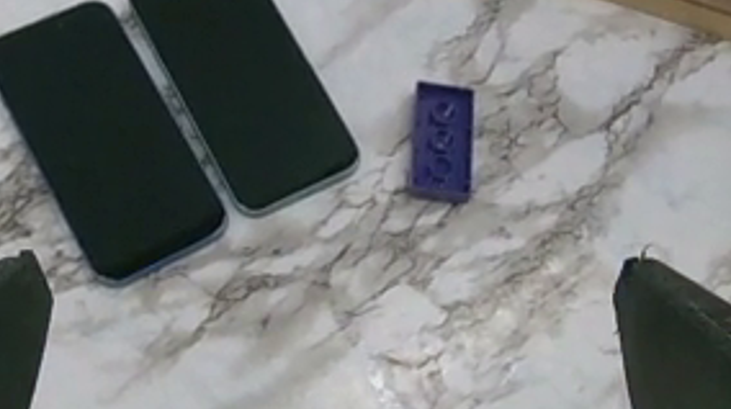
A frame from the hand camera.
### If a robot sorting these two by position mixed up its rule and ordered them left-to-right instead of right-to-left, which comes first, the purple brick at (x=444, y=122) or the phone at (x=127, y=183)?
The phone

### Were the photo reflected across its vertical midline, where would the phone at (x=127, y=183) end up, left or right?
Right

